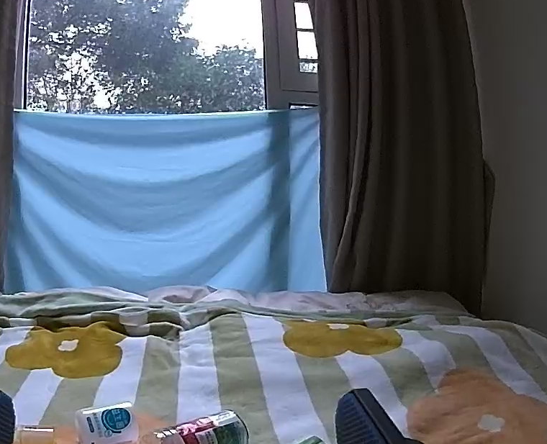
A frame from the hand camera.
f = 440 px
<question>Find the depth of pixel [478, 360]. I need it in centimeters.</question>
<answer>72.5 cm</answer>
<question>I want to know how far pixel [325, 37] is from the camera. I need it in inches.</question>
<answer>52.3 in</answer>
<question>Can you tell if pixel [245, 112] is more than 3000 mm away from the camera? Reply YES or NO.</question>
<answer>NO</answer>
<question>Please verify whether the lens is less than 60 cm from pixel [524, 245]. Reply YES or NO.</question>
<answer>NO</answer>
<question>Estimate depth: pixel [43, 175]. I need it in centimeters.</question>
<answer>131.7 cm</answer>
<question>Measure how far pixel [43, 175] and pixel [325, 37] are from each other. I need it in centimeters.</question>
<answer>102.2 cm</answer>
